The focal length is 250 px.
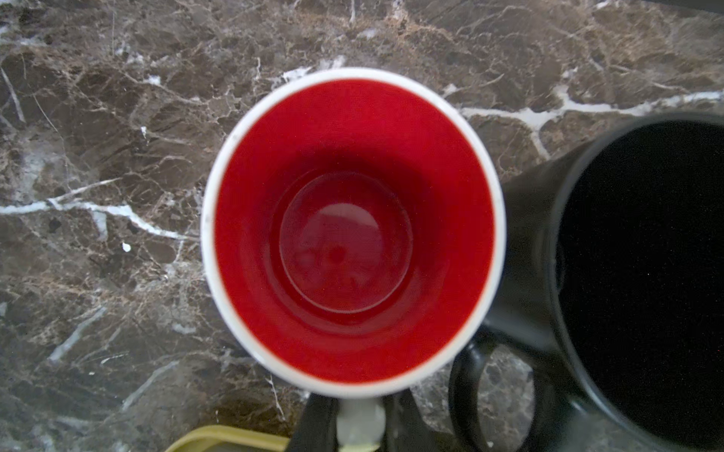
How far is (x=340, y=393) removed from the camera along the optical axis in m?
0.063

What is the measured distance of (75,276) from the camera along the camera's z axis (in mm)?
159

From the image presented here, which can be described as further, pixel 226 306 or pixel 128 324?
pixel 128 324

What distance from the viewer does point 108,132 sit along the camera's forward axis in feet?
0.552

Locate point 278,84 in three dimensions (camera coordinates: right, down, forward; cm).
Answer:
(-5.6, -8.7, 17.1)

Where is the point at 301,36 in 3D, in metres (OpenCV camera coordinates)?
(-0.041, -0.120, 0.174)

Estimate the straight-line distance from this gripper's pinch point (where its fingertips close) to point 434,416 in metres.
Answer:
0.091

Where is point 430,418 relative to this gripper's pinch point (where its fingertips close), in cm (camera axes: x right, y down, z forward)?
(4.2, 5.8, 5.5)

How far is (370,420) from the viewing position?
0.232 ft

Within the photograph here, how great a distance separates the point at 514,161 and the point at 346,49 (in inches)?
5.21

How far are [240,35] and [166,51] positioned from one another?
0.052m

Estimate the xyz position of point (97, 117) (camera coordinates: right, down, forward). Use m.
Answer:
(-0.177, -0.066, 0.169)

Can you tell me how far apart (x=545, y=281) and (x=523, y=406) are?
5.28 inches

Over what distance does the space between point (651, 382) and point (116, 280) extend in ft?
0.861

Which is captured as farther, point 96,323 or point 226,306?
point 96,323

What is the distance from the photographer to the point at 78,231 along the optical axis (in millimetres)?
162

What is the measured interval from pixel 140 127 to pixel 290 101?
16.0 cm

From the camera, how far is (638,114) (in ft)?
0.547

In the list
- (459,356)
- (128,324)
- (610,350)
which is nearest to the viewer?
(610,350)

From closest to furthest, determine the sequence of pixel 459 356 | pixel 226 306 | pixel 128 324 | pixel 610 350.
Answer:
1. pixel 226 306
2. pixel 610 350
3. pixel 459 356
4. pixel 128 324

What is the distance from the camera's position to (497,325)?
3.47 inches

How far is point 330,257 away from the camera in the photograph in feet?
0.424

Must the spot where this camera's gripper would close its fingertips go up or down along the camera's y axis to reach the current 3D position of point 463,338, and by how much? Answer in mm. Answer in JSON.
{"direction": "up", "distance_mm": 23}

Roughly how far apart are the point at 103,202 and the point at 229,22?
5.53 inches

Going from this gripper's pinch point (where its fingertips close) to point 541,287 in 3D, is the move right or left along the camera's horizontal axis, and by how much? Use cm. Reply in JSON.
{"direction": "right", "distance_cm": 4.6}

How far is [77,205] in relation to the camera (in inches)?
6.44

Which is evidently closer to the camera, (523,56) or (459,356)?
(459,356)
